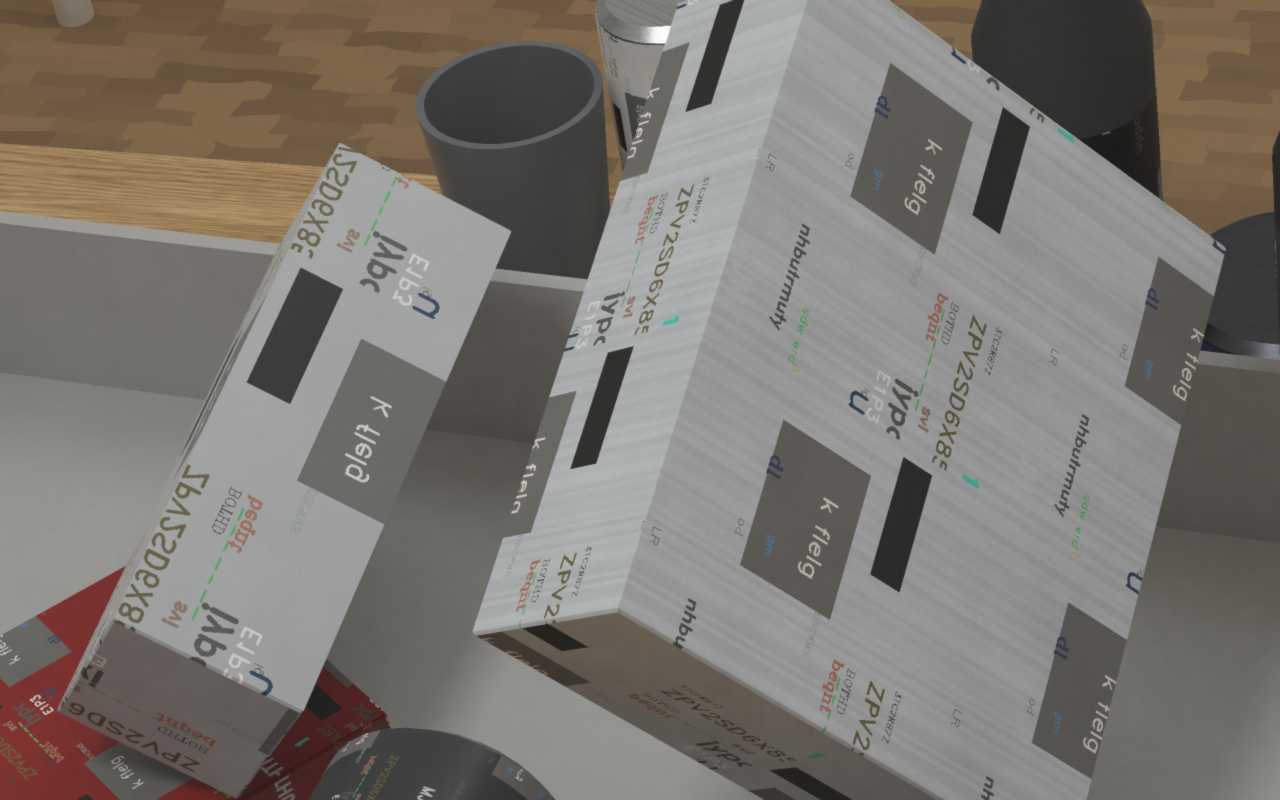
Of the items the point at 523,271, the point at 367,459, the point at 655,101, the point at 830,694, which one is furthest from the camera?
the point at 523,271

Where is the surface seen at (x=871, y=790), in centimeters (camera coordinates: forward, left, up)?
(104.1, -6.3, -10.6)

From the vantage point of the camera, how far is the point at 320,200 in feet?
4.023

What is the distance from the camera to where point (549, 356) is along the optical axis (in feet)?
4.353

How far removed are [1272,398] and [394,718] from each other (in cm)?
30.3

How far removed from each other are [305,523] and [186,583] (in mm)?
45

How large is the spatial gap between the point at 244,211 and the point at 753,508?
1.762ft

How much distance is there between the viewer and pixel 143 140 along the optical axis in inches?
108.62

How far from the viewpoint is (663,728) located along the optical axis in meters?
1.044

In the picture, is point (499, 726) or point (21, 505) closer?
point (499, 726)

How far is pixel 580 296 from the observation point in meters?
1.304

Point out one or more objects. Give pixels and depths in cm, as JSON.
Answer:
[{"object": "box", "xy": [287, 476], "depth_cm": 117.5}]

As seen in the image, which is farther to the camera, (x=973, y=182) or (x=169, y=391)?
(x=169, y=391)

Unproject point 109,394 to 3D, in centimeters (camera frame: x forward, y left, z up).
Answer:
(141.3, 19.6, 0.2)

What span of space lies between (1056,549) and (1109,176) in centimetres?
11.4

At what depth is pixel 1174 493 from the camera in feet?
4.151

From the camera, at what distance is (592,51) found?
9.089 feet

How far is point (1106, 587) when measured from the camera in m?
1.084
